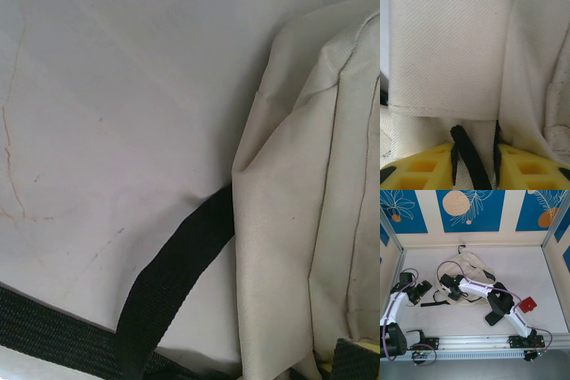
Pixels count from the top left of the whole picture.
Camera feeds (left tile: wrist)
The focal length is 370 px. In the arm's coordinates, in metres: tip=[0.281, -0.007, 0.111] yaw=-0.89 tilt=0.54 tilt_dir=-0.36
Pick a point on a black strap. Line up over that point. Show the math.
Black strap: pixel (28, 319)
Going straight down, the gripper lands at: (56, 265)
Gap right in the picture ≈ -0.015 m
Gap up in the picture ≈ -0.024 m
Picture right, in the arm's axes = (cos(yaw), sin(yaw)) = (cos(-0.89), sin(-0.89)) = (0.629, -0.777)
Picture up, in the arm's axes = (-sin(yaw), cos(yaw)) = (0.777, 0.629)
Move = gap right × picture right + gap up × picture up = -0.015 × (0.629, -0.777) + (-0.024) × (0.777, 0.629) = (-0.028, -0.003) m
Goal = tip + move = (0.281, -0.007) + (-0.028, -0.003) = (0.253, -0.010) m
Length of the move = √((-0.028)² + (-0.003)²) = 0.028 m
Lined up before moving (within 0.02 m)? 0.028 ≥ 0.02, so no
